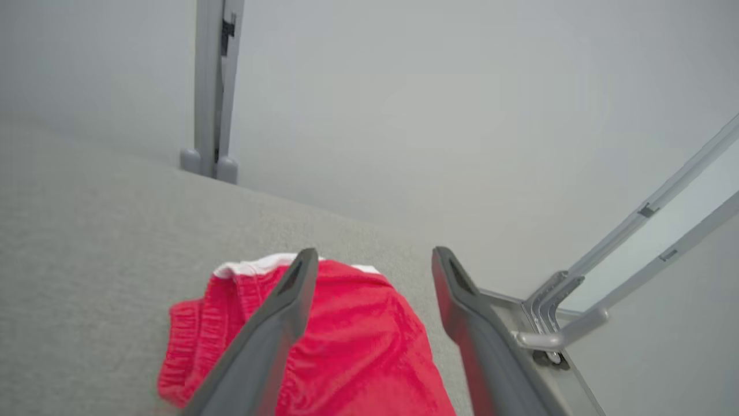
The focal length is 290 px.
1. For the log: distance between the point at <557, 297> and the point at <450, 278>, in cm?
That's roughly 93.0 centimeters.
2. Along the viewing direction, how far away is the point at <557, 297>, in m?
0.816 meters from the camera.
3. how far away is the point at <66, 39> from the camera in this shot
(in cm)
Close to 36.8 centimeters.
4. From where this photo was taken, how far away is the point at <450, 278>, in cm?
I'd estimate 8.8 centimeters.
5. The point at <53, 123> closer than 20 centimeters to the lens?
no
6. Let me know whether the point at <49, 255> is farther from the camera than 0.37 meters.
no
